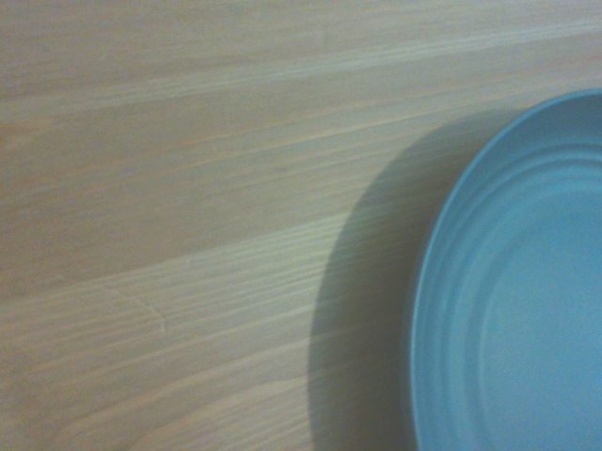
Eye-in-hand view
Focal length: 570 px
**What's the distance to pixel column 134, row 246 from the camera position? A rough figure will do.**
16 cm

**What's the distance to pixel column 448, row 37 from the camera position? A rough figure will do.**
22 cm

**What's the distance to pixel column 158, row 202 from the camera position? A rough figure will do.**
17 cm

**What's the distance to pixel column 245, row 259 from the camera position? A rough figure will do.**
17 cm

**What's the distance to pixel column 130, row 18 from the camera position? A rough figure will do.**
18 cm

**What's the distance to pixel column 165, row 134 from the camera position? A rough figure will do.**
17 cm

